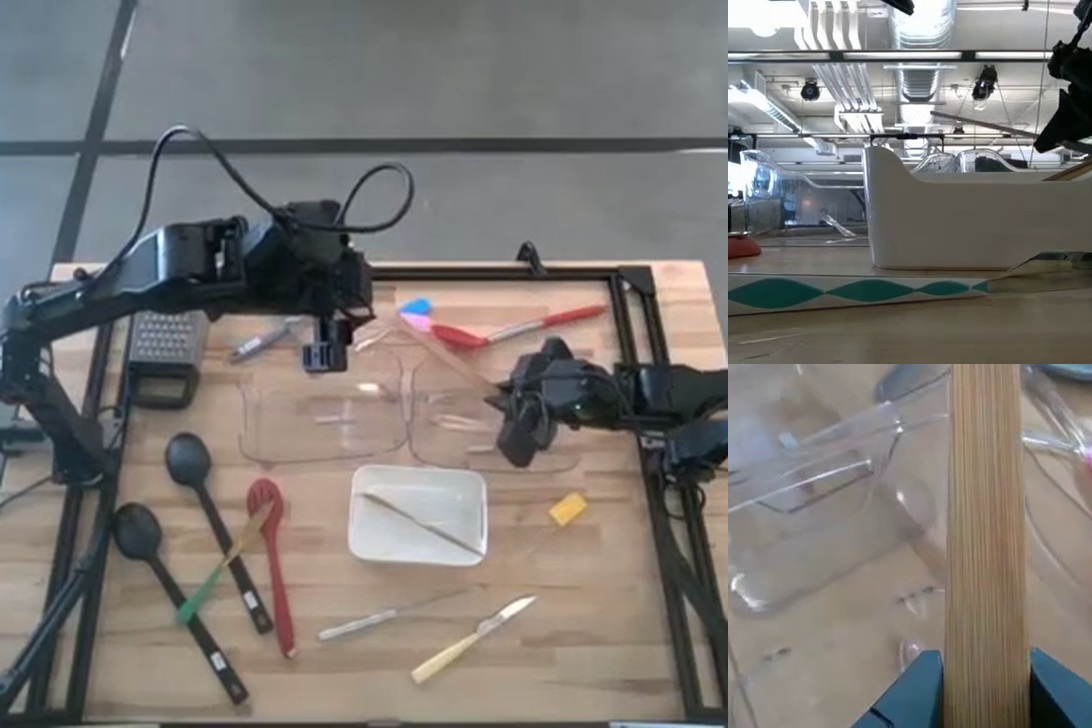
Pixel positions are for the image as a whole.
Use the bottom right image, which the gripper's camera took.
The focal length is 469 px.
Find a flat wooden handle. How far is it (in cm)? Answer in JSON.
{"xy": [986, 511], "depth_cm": 9.8}
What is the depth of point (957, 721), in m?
0.09
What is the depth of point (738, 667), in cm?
24.9
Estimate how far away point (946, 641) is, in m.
0.09
